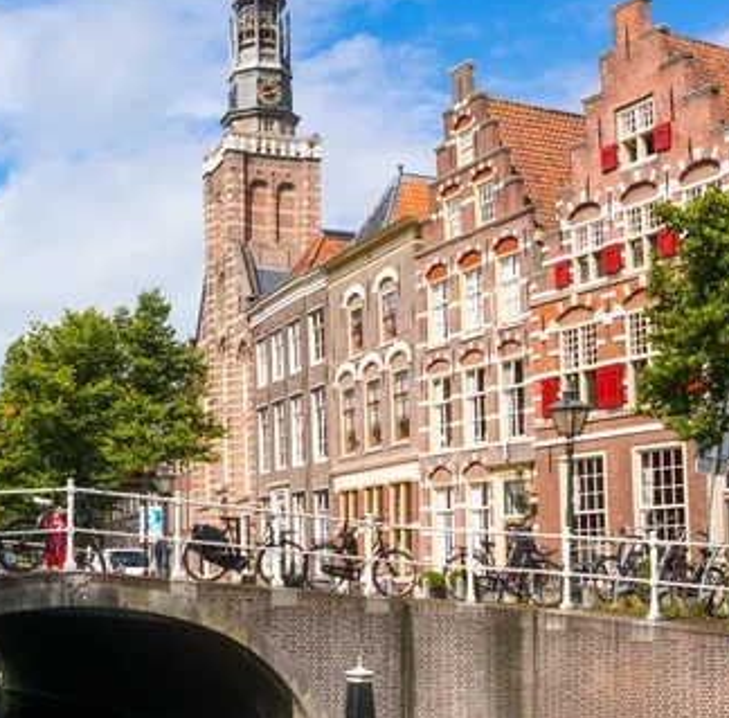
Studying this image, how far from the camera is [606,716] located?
1696 cm

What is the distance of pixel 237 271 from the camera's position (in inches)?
1928

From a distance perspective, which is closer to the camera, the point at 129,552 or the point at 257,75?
the point at 129,552

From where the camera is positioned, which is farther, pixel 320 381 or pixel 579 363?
pixel 320 381

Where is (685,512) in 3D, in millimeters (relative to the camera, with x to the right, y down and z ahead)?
(5609, 2688, 24812)

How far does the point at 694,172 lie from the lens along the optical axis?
24.7 metres

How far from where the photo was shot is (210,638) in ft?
63.3

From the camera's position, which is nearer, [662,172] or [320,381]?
[662,172]

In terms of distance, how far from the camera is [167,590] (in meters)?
18.0

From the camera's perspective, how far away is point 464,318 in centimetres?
3103

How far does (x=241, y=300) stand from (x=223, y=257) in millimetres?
3552

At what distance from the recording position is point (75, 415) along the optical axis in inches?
1424

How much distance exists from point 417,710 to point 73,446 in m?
20.0

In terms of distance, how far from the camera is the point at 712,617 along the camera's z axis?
17242mm

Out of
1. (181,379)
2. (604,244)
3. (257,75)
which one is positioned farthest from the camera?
(257,75)

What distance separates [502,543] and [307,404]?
421 inches

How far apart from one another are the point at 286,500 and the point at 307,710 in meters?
22.8

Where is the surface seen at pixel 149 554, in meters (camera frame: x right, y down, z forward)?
(-3.24, 2.96, 20.88)

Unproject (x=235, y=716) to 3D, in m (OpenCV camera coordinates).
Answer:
(-1.99, 5.50, 21.29)

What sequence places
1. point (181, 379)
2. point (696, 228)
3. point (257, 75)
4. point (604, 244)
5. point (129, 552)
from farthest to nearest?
point (257, 75) > point (181, 379) > point (604, 244) > point (129, 552) > point (696, 228)

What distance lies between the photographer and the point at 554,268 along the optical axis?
91.3 ft

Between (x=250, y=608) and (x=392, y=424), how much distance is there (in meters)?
16.2

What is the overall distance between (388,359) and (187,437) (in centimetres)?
627
